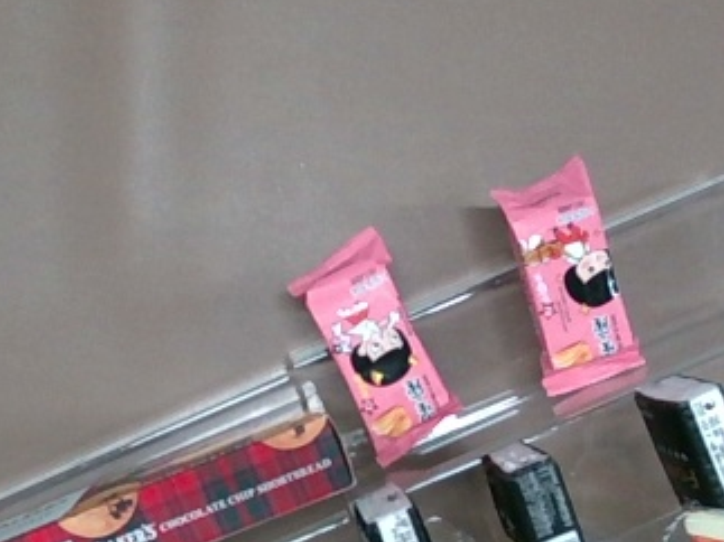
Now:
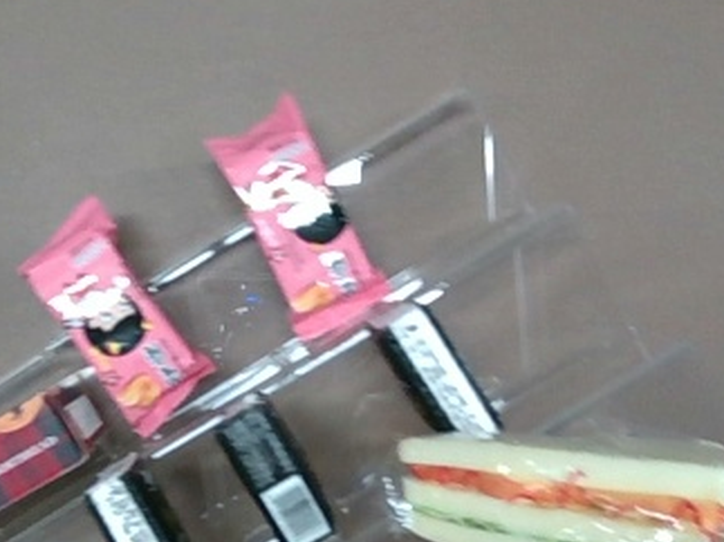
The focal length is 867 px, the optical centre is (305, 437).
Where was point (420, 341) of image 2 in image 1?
[713, 419]
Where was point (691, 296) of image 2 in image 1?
out of view
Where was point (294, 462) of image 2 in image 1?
[571, 517]
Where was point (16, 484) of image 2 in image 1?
[284, 500]
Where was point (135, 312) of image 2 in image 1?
[403, 346]
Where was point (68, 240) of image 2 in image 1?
[347, 267]
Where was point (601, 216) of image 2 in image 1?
out of view
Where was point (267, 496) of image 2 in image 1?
out of view
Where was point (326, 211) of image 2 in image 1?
[598, 275]
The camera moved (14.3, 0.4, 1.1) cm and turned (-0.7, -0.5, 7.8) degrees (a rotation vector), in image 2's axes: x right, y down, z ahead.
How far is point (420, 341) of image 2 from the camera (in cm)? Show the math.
Match in image 1: (713, 419)
Lens distortion: small
With the camera's turn undone = (713, 419) rotated by (0.7, 0.5, -7.8) degrees = (716, 352)
Shift in x = 716 - 420 = 296 px
Pixels from centre = 716 - 305 = 411 px
Depth = (focal length * move right - pixels from centre * move ahead) / shift = (867 * 14.3 - 411 * 1.1) / 296 = (12398.1 - 452.1) / 296 = 11946 / 296 = 40.4 cm
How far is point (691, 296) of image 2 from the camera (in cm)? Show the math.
Match in image 1: out of view, so can't triangulate
Estimated depth ~ 54.5 cm
